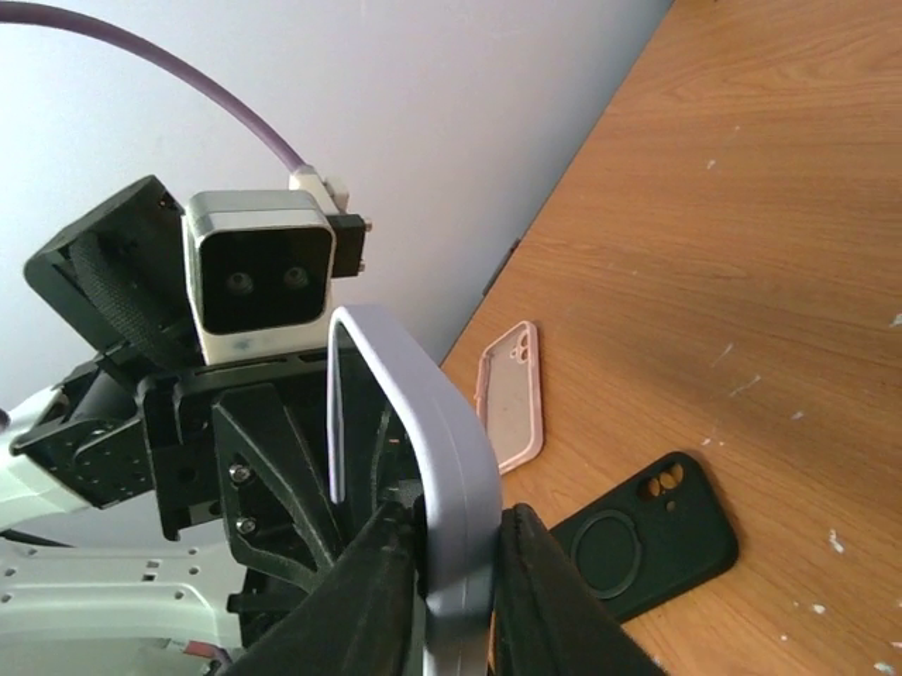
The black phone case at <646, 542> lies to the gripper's right.
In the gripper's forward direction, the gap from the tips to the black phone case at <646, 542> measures 16.2 centimetres.
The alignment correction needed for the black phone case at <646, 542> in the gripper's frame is 11.2 centimetres right and 18.6 centimetres down.
